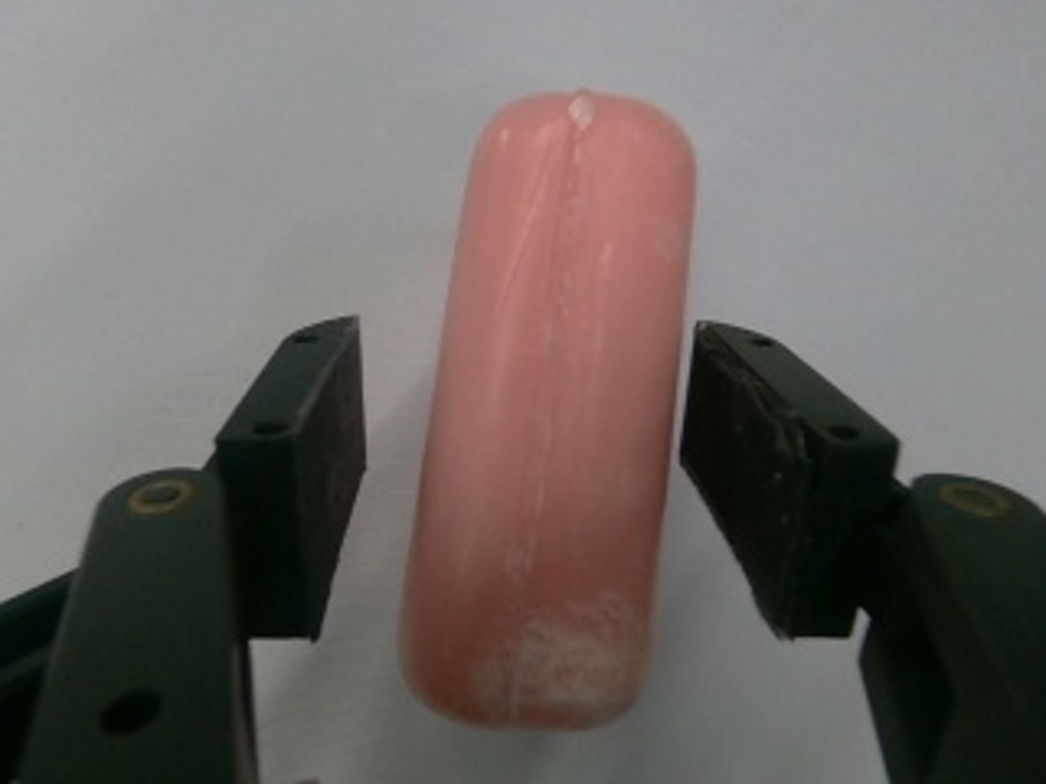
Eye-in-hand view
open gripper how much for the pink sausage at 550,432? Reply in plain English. Approximately 2.8 cm.
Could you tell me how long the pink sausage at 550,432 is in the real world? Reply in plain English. Probably 7.6 cm.
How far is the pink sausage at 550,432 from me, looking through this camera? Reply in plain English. The pink sausage at 550,432 sits about 8.1 cm away.
